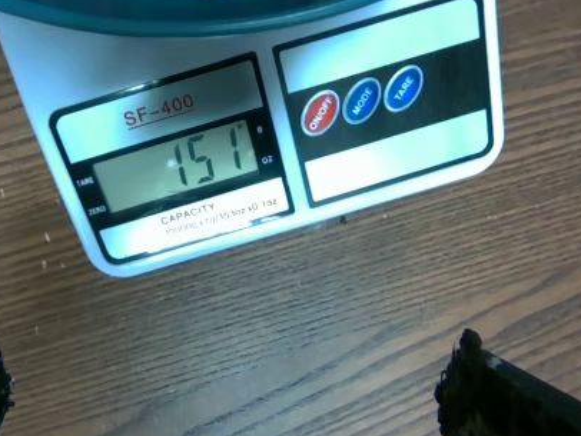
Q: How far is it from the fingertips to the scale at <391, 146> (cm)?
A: 10.0 cm.
